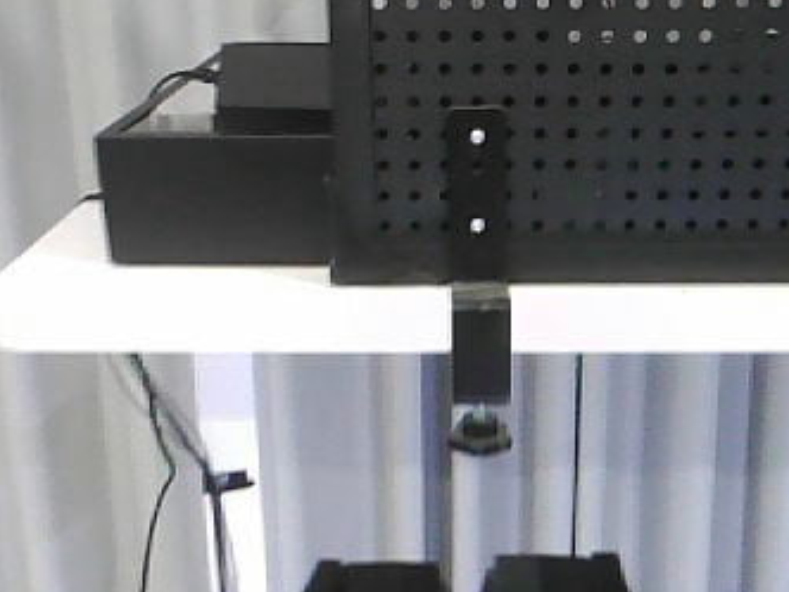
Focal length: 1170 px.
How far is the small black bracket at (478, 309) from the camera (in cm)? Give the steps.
Physical span ≈ 18.1 cm
Endpoints: (476, 107), (480, 455)
Apparent span = √((480 - 476)² + (455 - 107)²) = 348 px
Distance from the camera = focal length × physical span / apparent span = 1170 × 18.1 / 348 = 60.9 cm
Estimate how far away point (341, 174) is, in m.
0.594
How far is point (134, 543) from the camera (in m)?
1.503
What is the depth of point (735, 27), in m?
0.567
